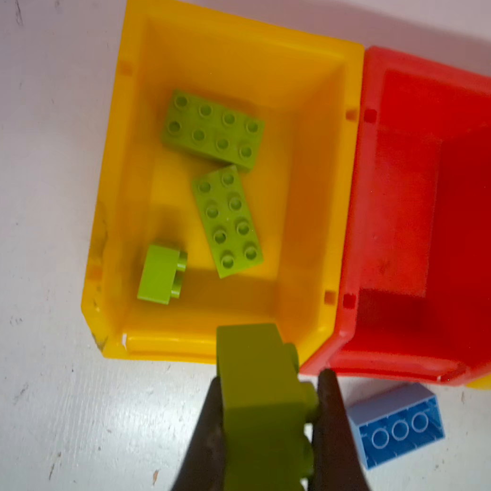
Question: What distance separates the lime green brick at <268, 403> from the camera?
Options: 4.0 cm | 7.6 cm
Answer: 7.6 cm

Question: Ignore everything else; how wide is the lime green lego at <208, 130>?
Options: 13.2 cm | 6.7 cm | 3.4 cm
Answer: 3.4 cm

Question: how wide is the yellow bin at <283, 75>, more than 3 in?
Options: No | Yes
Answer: Yes

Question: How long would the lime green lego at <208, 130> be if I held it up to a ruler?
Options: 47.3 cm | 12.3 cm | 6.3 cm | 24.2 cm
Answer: 6.3 cm

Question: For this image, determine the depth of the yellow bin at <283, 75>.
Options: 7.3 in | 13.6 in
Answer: 7.3 in

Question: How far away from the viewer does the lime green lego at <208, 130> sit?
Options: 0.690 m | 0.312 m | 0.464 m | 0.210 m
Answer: 0.210 m

